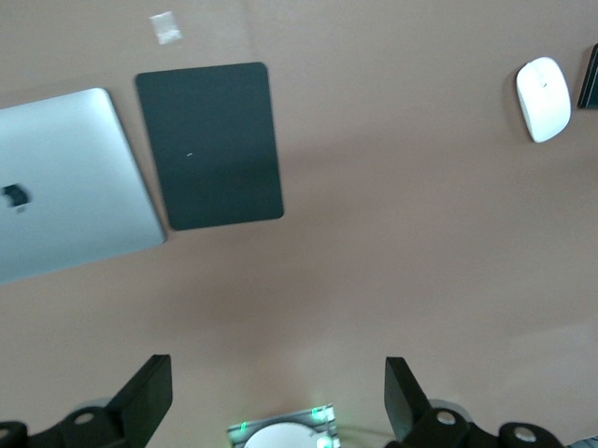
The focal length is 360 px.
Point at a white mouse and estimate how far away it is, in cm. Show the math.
Pixel: (543, 91)
Edge pixels: (533, 60), (555, 135)
Size in pixels = √((555 − 533)² + (135 − 60)²) = 78 px
Actual size ≈ 10.8 cm
Depth = focal length × actual size ÷ size in pixels = 360 × 10.8 ÷ 78 = 49.8 cm
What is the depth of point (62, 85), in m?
0.428
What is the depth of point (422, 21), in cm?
44.7
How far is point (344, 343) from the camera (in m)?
0.612
